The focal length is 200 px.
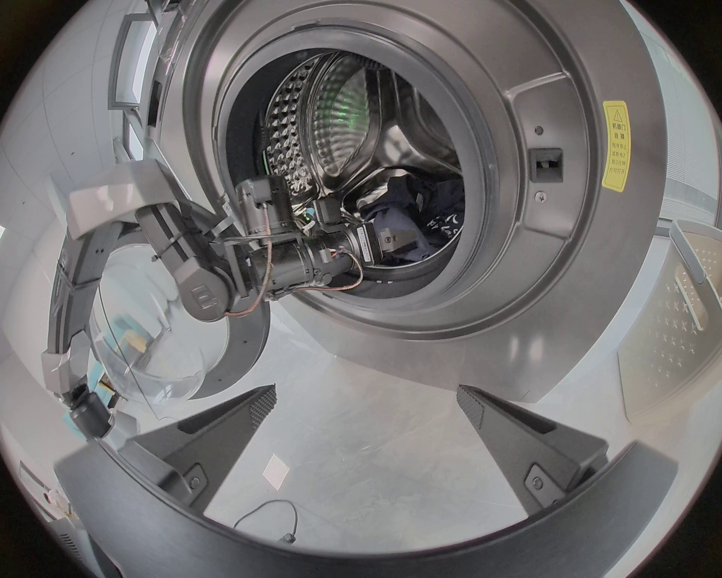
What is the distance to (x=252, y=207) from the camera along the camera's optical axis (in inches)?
7.30

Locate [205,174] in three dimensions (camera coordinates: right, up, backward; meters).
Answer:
(-0.240, 0.174, -0.224)

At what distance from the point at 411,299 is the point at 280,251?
0.162 meters

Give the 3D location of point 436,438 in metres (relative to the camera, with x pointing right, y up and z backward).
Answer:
(0.166, -0.333, -0.349)

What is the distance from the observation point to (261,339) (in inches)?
14.53

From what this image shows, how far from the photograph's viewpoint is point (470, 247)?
145 millimetres

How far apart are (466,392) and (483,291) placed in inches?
4.65

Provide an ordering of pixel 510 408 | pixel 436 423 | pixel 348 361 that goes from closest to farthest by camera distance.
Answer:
pixel 510 408 < pixel 436 423 < pixel 348 361

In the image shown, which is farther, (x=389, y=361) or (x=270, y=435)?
(x=270, y=435)

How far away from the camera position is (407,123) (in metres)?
0.294

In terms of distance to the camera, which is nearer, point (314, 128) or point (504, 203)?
point (504, 203)

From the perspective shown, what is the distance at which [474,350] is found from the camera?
0.238 meters

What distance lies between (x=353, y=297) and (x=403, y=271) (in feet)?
0.284

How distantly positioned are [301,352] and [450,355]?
1.945 ft

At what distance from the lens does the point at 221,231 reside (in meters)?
0.269

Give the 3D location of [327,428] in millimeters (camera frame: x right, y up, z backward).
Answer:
(-94, -387, -461)

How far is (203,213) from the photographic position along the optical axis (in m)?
0.248

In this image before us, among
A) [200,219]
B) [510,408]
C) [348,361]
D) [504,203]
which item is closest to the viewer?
[510,408]

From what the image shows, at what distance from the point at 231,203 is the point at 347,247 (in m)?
0.196

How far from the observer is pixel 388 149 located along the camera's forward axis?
352mm

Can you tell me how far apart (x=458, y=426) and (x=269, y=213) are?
52.2 cm

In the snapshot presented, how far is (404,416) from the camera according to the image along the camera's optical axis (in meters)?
0.416

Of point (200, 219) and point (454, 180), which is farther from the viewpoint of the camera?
point (454, 180)
